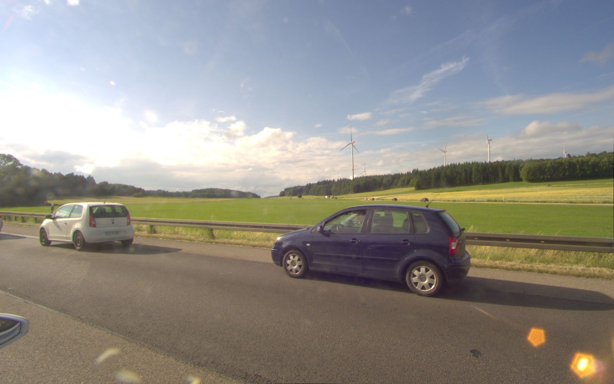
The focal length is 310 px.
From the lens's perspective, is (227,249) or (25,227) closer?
(227,249)

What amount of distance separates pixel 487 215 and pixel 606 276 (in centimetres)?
5036

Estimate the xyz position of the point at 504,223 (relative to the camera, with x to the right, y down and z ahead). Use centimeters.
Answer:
(2281, 281, 3627)

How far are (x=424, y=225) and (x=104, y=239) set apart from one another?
30.9ft

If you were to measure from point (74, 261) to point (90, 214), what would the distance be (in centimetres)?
227

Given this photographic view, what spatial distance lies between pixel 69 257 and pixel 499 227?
3505cm

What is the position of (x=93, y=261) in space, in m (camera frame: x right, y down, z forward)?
(-5.29, 1.52, 7.77)

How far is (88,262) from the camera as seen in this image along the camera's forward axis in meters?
7.79

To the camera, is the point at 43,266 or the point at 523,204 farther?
the point at 523,204

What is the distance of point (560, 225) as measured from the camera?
1254 inches

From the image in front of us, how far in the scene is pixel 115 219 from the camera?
10105mm

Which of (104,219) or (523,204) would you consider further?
(523,204)

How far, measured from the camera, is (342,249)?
224 inches

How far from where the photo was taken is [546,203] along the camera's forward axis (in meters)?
77.4

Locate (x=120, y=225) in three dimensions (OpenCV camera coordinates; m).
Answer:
(-6.12, 0.87, 10.28)

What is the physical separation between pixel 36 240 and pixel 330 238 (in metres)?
12.6

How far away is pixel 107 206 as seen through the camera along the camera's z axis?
10011 mm

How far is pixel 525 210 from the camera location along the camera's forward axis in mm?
59415

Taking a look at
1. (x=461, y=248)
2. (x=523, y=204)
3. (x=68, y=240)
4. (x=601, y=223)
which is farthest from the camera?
(x=523, y=204)

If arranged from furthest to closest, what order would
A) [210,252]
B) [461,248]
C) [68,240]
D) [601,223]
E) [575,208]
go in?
1. [575,208]
2. [601,223]
3. [68,240]
4. [210,252]
5. [461,248]

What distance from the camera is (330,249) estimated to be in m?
5.77

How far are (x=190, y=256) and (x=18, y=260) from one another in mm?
4144

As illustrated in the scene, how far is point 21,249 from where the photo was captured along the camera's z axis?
32.2ft
